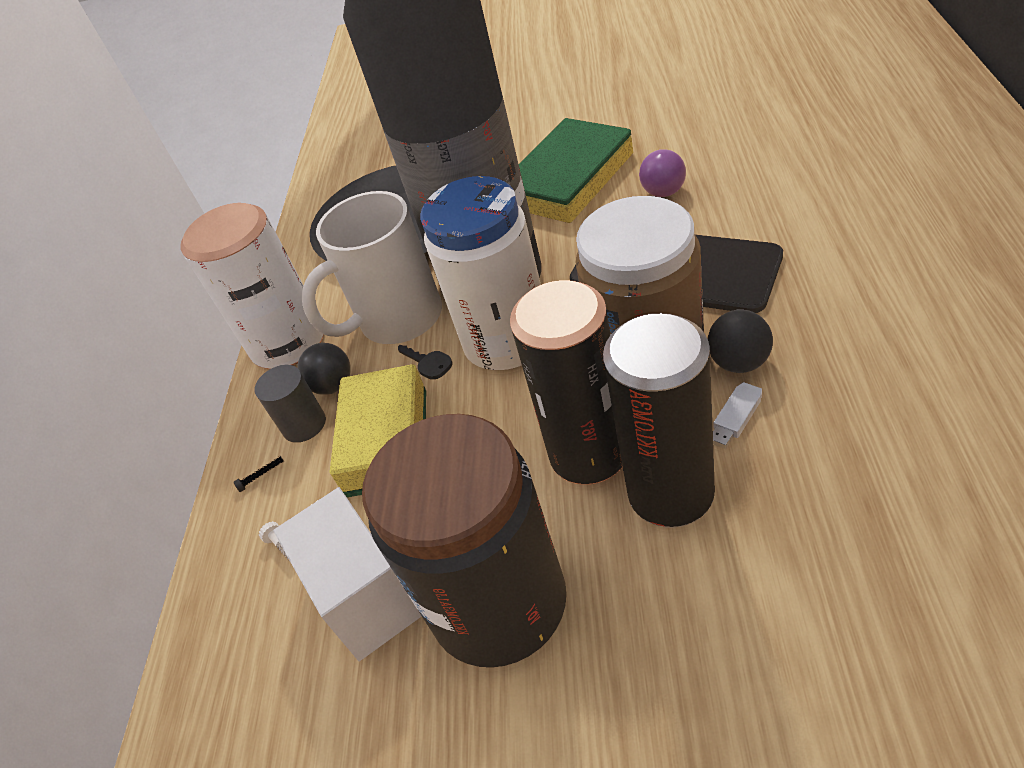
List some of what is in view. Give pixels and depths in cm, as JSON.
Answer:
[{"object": "bolt", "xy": [256, 475], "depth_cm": 57.4}]

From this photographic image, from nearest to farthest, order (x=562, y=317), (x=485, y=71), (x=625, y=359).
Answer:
(x=625, y=359)
(x=562, y=317)
(x=485, y=71)

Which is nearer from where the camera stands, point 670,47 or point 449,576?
point 449,576

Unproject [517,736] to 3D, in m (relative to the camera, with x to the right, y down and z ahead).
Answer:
(0.003, 0.185, 0.421)

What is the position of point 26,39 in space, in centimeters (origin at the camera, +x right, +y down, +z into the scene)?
(-58.9, -41.8, 97.4)

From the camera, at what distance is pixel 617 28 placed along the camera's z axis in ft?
3.048

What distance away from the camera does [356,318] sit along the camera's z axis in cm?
63.4

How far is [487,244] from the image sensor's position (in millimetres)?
513

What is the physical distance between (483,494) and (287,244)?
0.491 meters

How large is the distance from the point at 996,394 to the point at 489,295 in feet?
1.069

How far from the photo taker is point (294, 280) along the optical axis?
62.1cm

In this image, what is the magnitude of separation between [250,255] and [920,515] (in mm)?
467

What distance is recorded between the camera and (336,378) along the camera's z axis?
600 mm

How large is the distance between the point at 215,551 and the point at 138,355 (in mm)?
658

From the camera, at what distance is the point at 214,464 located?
0.598 meters

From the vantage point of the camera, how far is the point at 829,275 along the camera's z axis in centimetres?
59.7

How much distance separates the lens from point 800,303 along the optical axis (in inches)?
22.99

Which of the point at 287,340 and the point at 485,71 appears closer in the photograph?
the point at 485,71
